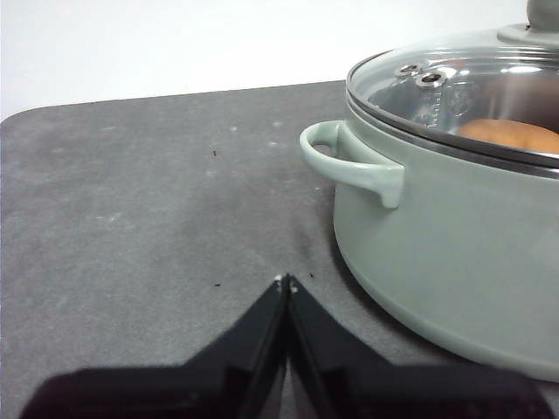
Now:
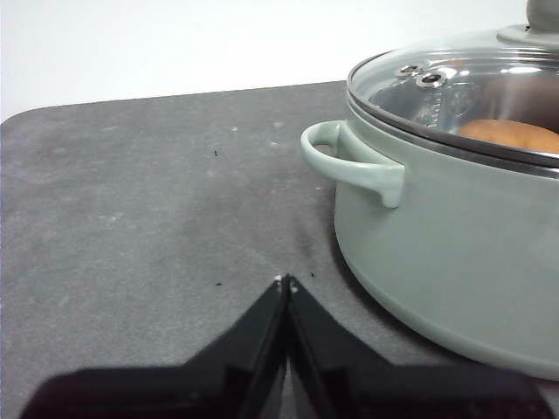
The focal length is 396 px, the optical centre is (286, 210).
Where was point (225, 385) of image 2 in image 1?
on the gripper
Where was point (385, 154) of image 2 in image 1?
[384, 155]
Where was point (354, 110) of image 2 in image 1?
[353, 110]
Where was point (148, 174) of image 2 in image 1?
[146, 174]
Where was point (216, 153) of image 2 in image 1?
[215, 153]
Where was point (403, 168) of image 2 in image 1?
[402, 168]
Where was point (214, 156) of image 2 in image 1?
[213, 156]
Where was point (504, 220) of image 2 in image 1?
[504, 221]
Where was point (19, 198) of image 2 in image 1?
[18, 198]
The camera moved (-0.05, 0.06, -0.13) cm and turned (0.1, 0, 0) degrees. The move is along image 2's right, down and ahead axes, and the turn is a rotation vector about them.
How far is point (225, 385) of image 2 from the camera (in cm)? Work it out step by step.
In image 1: it moves with the camera, so can't triangulate
Depth by eye ≈ 5.5 cm
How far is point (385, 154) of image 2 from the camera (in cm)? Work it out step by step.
In image 1: (384, 155)
Lens distortion: small
Corrected for the turn = (384, 155) rotated by (-0.1, 0, 0) degrees = (384, 156)
Parallax in y = 156 - 154 = 2 px, too small to triangulate
Depth by eye ≈ 20.9 cm
